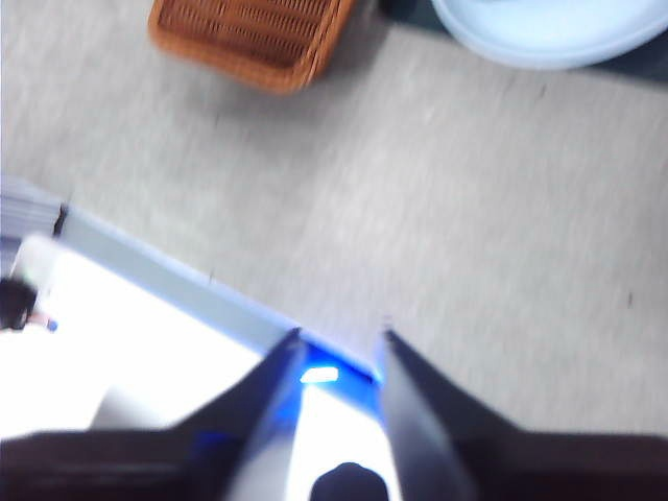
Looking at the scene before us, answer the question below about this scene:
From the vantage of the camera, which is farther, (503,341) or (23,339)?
(23,339)

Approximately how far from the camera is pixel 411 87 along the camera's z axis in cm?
39.7

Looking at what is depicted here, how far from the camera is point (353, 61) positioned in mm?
420

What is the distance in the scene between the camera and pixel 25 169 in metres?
0.574

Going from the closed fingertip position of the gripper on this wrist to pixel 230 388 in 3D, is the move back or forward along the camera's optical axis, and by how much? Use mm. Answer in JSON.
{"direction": "back", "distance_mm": 29}

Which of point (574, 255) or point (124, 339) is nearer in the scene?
point (574, 255)

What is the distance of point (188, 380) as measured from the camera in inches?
17.58

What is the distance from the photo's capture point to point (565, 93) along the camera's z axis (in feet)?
1.149

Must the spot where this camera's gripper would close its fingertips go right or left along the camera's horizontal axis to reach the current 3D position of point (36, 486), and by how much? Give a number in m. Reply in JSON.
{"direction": "left", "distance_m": 0.036}

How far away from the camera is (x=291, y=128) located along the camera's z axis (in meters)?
0.436

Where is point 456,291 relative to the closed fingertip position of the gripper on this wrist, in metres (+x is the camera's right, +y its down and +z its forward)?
(0.087, 0.003, 0.240)

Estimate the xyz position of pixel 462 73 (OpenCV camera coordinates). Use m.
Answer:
(0.097, -0.142, 0.381)

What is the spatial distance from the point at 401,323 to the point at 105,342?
31.6cm

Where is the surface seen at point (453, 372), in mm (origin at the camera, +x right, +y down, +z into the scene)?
(84, 93, 357)

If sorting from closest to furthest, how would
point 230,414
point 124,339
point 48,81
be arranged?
point 230,414
point 124,339
point 48,81

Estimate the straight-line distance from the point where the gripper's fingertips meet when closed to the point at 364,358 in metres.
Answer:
0.269

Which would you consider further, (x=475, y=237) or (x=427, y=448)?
(x=475, y=237)

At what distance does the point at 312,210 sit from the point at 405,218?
0.281 feet

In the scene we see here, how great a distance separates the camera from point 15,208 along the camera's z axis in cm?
55.7

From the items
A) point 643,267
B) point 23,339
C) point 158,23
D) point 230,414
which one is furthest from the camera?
point 23,339

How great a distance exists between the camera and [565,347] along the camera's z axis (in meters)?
0.331

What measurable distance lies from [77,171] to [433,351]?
1.452ft

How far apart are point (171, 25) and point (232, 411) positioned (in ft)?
1.470

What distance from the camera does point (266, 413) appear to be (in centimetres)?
8.6

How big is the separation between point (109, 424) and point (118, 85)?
364 mm

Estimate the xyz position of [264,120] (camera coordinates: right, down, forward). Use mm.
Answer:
(-74, -122, 448)

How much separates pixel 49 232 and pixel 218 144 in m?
0.243
